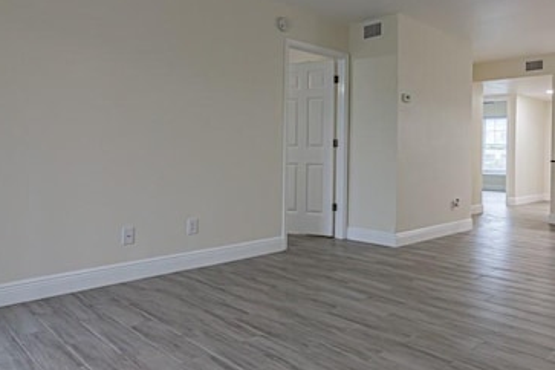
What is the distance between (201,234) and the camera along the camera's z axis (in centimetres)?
422

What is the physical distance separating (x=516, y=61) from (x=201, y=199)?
565cm

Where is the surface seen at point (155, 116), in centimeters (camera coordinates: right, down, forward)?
(-100, -58, 389)

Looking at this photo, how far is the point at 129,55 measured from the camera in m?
3.72

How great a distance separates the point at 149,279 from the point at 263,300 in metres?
1.14

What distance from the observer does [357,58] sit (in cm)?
517

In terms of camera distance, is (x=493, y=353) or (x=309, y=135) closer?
(x=493, y=353)

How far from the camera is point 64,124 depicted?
3.49 metres

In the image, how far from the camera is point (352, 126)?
5239 millimetres

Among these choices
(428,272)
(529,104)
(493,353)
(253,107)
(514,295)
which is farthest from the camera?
(529,104)

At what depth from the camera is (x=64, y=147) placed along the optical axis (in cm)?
350

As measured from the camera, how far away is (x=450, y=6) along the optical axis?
14.3ft

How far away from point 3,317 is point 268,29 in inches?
128

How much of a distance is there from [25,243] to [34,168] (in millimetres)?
525

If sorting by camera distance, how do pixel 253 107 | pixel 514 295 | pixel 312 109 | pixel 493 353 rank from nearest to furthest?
pixel 493 353
pixel 514 295
pixel 253 107
pixel 312 109

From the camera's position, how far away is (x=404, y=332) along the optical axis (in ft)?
8.36

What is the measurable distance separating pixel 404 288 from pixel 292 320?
1.05 meters

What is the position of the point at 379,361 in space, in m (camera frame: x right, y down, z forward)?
(0.54, 0.90, 2.21)

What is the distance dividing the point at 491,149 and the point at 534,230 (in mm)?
5661

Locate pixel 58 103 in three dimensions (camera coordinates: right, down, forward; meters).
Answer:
(-1.55, -0.60, 3.46)

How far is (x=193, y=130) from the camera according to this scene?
411 centimetres

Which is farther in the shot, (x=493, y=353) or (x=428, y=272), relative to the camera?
(x=428, y=272)

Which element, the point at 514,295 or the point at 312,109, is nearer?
the point at 514,295
